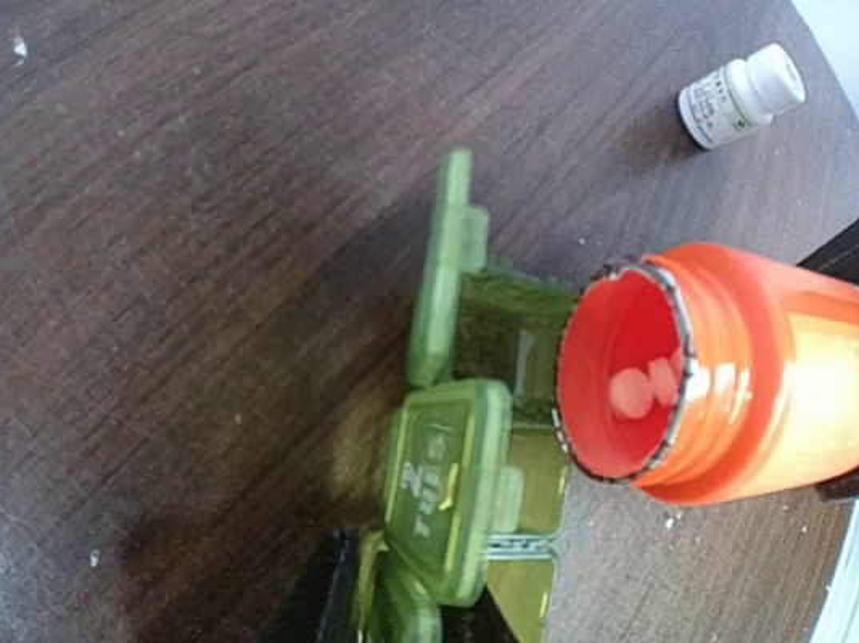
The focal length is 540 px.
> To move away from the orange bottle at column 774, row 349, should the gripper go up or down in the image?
down
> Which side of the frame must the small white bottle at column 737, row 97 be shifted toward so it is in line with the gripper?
left
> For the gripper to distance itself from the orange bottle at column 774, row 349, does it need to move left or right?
left
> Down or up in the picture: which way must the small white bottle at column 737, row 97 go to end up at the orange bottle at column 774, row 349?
down
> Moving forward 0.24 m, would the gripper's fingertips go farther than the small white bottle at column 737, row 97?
yes
